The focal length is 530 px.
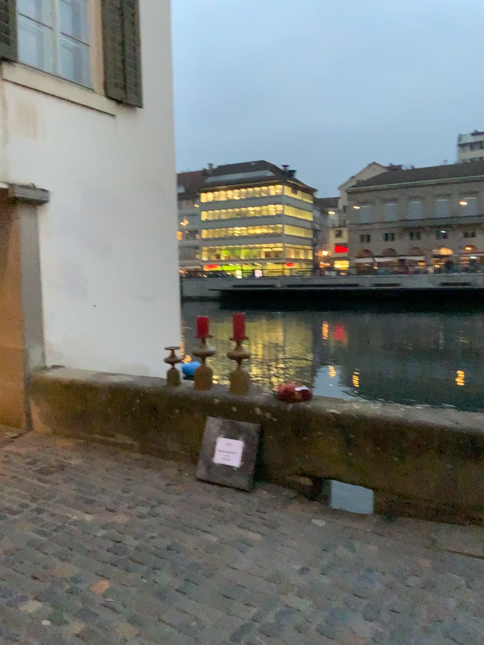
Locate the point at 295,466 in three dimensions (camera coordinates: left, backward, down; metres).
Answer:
(-0.37, -3.68, 1.04)

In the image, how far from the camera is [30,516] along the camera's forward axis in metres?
3.20

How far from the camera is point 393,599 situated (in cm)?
236

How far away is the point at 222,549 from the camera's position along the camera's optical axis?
2.83 meters

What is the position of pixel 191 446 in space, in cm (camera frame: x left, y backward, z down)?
(38, -411, 100)

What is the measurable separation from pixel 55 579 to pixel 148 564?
0.44 metres

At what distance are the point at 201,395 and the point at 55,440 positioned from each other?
58.4 inches

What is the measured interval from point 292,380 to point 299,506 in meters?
0.90

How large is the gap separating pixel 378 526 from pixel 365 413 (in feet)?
2.29

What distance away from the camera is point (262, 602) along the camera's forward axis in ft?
7.70

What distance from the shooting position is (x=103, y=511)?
3.28m

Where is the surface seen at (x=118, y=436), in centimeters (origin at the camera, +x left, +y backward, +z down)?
(103, -447, 101)

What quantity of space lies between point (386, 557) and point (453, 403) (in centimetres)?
119

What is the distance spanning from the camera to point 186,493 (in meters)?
3.61

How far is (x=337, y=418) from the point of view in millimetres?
3512

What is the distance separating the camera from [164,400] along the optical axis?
4.26 meters

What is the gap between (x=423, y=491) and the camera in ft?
10.6
